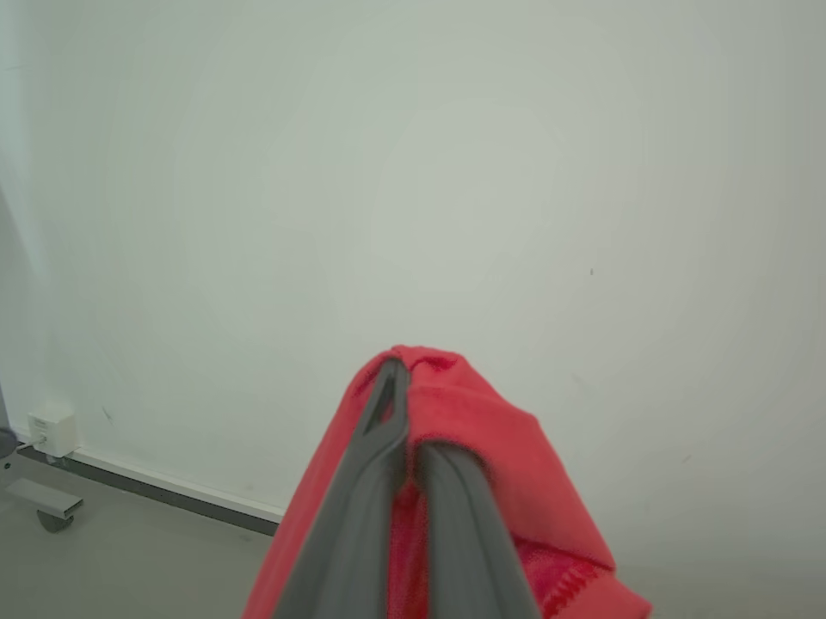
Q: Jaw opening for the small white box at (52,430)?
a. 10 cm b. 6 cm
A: a
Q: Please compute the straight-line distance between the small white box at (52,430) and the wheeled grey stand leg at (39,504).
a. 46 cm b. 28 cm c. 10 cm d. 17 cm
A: d
